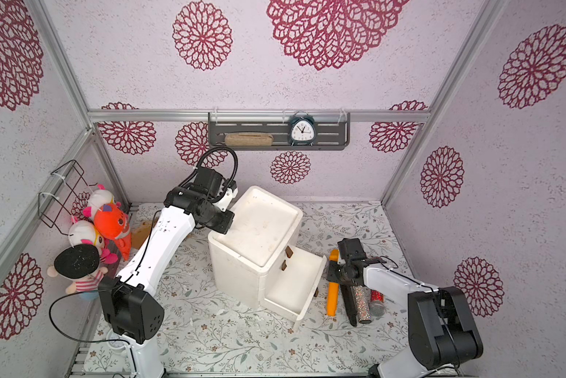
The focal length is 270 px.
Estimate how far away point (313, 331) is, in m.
0.88
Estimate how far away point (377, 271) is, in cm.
63.3
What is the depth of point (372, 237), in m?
1.13
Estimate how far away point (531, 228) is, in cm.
64.7
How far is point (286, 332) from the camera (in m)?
0.87
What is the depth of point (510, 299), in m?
0.70
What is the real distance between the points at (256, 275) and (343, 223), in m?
0.60
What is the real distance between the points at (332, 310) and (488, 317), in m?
0.41
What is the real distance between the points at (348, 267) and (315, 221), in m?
0.48
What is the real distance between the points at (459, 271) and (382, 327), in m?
0.30
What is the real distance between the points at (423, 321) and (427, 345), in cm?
4.0
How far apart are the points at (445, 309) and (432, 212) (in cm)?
60.1
